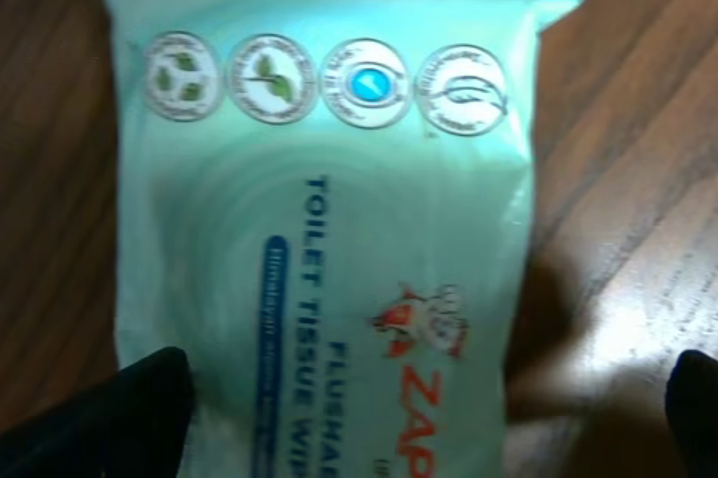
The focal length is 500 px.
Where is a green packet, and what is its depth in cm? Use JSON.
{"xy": [253, 254], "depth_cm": 8.6}
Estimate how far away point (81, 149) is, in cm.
10.2
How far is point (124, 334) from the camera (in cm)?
9.2
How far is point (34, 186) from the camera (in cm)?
10.2
